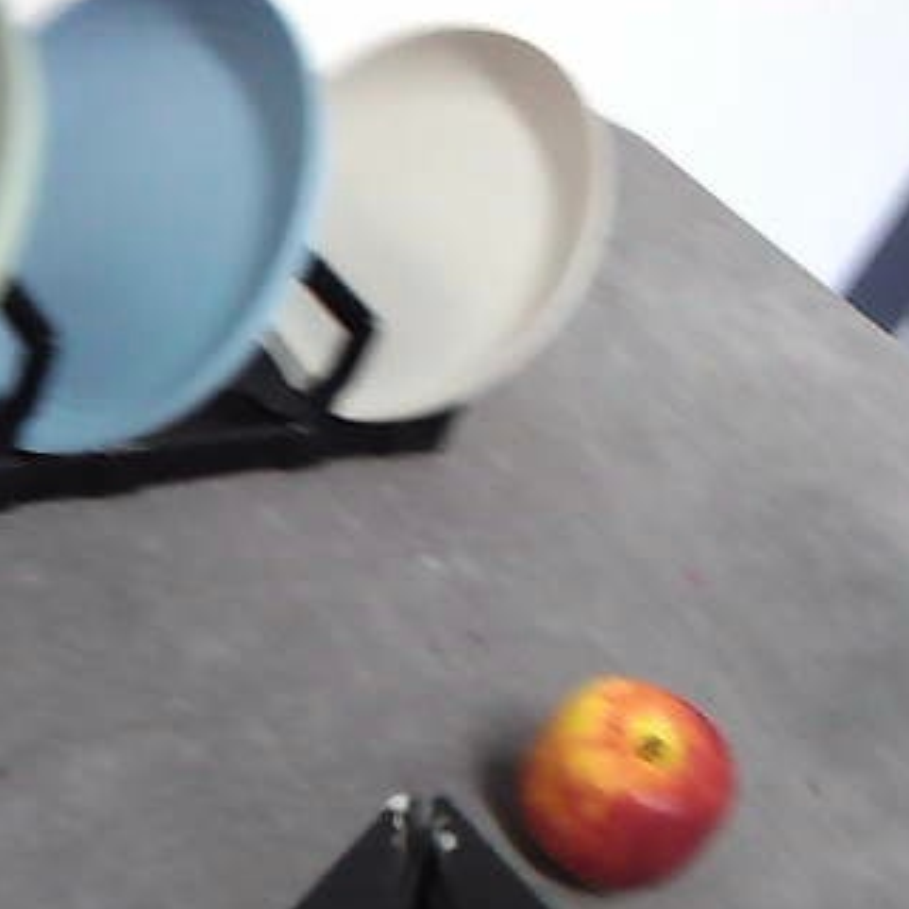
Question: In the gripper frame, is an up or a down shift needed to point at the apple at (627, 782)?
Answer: Down.

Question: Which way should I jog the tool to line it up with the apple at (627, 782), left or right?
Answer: Right.

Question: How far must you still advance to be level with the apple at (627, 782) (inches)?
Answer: 10.9 inches.

